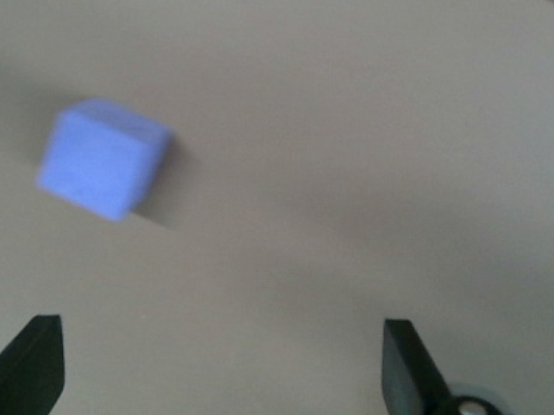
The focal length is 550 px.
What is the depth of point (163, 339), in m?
0.46
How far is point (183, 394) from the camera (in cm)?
46.5
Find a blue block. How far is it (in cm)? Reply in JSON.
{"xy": [106, 148], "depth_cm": 36.7}
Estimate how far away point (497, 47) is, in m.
0.39
